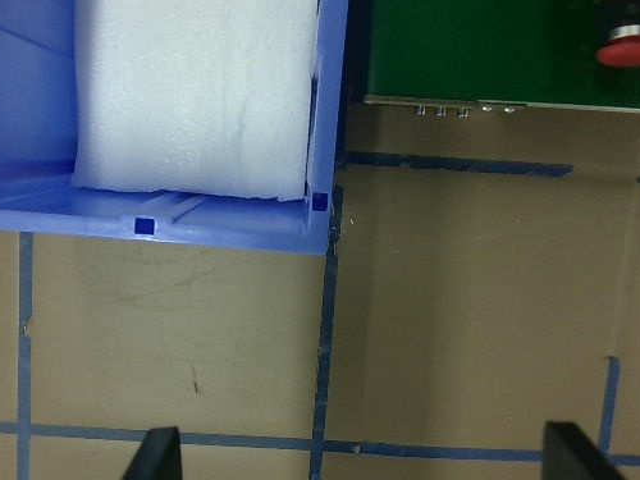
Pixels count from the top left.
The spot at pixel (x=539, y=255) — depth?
47.9 cm.
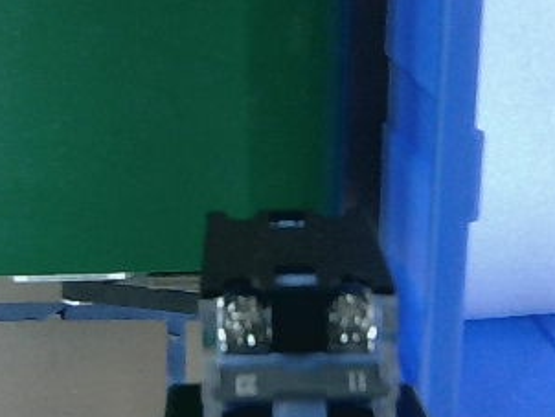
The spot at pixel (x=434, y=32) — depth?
27.8 cm.
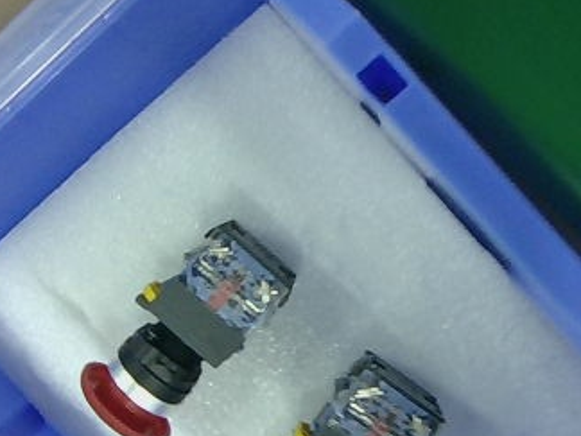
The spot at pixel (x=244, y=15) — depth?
30.8 cm.
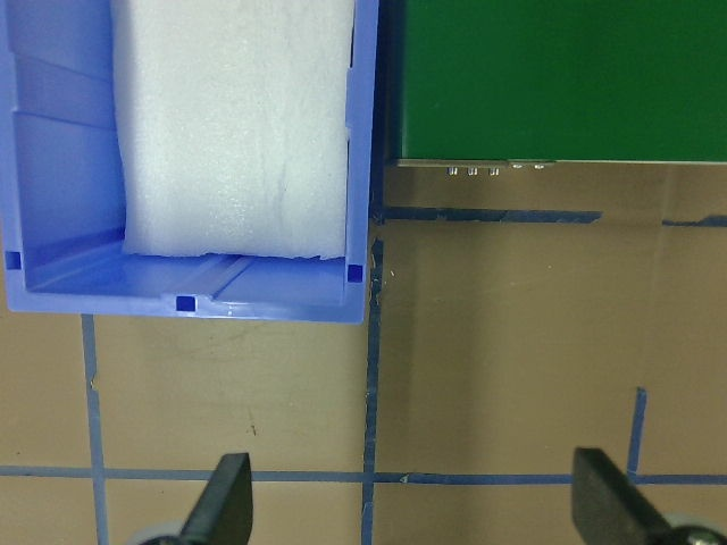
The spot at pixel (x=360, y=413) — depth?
46.2 cm.
